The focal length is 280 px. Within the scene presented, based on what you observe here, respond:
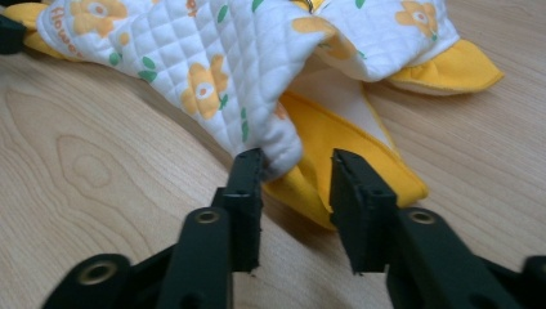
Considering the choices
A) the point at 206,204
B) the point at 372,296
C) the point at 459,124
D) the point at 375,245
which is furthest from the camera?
the point at 459,124

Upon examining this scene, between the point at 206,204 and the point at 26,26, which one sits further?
the point at 26,26

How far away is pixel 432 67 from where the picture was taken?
0.156 metres

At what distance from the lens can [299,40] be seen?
0.085 m

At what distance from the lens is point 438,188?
0.131 metres

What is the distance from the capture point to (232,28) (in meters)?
0.108

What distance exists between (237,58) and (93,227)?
0.095m

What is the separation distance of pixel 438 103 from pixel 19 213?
0.720 ft

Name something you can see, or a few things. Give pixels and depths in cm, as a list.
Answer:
- quilted hem [271, 138]: 9.5 cm
- yellow cuff [317, 137]: 12.7 cm

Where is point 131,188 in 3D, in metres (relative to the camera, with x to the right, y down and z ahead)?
(-0.066, 0.016, 0.132)

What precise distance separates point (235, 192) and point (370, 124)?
9.6 cm

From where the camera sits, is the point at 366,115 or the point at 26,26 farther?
the point at 26,26

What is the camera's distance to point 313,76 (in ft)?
0.527

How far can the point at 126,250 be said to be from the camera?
4.57 inches

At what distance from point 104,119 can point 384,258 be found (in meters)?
0.155

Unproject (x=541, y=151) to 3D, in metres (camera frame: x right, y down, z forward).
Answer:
(0.138, -0.001, 0.142)

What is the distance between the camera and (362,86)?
0.163 metres

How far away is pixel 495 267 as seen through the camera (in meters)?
0.060
